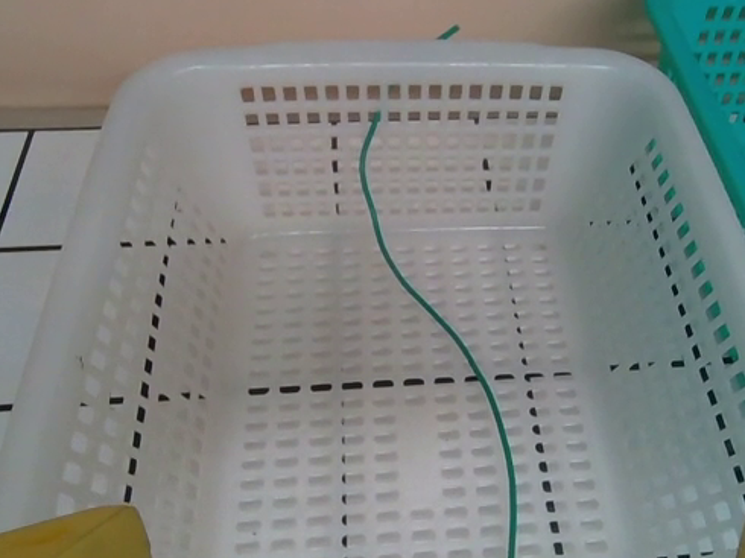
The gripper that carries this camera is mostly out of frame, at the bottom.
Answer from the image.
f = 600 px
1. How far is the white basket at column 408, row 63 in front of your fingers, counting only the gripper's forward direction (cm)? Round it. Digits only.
25
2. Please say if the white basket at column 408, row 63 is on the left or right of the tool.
left
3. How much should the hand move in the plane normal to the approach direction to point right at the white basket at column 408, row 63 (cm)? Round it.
left: 2, up: 5
